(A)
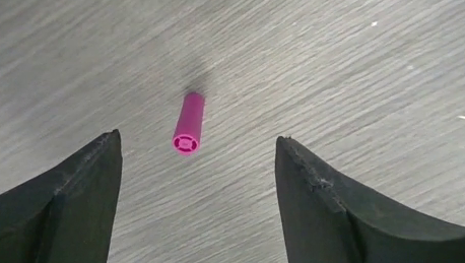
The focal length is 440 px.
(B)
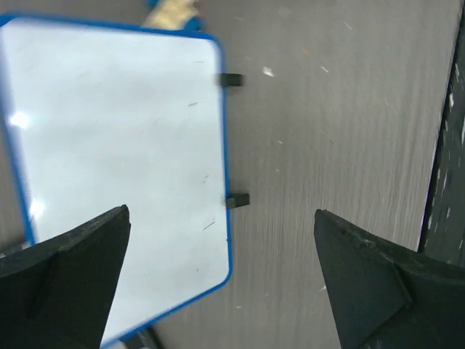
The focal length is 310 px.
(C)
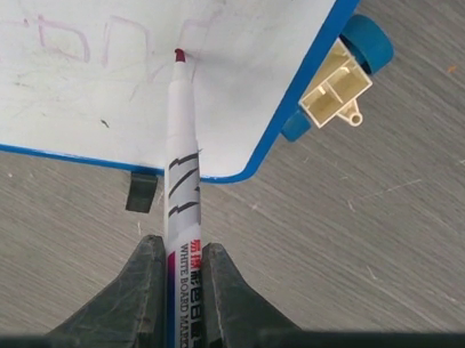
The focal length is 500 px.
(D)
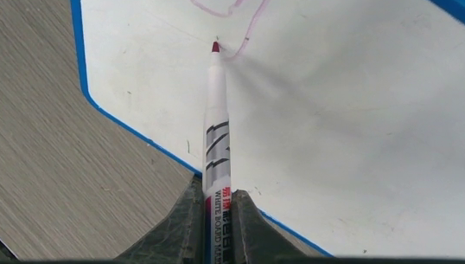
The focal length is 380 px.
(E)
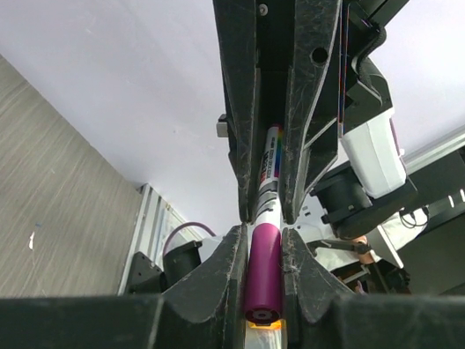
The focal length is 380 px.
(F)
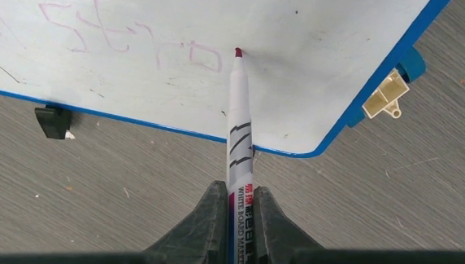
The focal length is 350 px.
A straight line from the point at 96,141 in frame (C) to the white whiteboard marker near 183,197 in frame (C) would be 11 cm long.
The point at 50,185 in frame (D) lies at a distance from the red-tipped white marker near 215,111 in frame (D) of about 24 cm.
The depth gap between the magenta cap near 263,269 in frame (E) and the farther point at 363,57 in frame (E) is 18 cm.
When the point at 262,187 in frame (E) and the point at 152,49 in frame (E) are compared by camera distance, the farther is the point at 152,49 in frame (E).
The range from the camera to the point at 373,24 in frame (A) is 20 cm.
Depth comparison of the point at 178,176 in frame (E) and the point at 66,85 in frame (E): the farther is the point at 178,176 in frame (E).
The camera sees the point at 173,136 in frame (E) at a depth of 81 cm.
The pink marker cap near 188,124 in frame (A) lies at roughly 20 cm from the camera.
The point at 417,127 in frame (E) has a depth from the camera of 82 cm.
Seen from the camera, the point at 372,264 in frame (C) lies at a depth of 31 cm.
